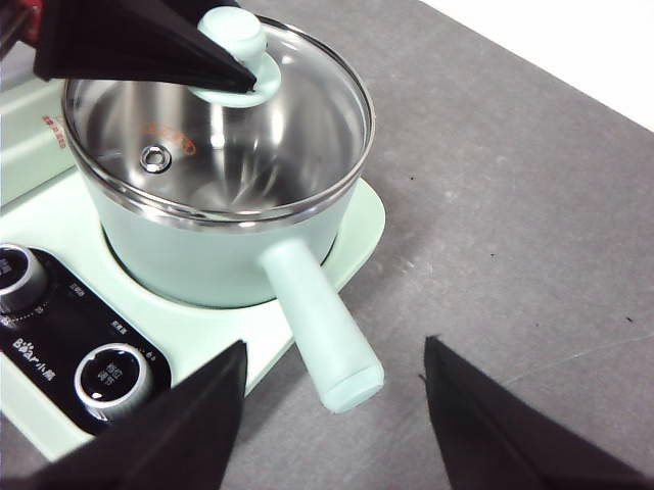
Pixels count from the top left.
1. To steer the gripper toward the lid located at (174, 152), which vertical direction in the image is correct?
a) down
b) up
b)
2. Hey, is the pot located at (182, 225) off to the left of your fingertips?
a) No
b) Yes
b)
3. If the pot located at (182, 225) had to go to where the lid located at (174, 152) is, what would the move be in the camera's left/right, up/down and forward/back directions?
a) 24 mm left, 43 mm down, 59 mm forward
b) 24 mm right, 43 mm up, 59 mm forward
c) 24 mm left, 43 mm up, 59 mm forward
d) 24 mm right, 43 mm down, 59 mm forward
c)
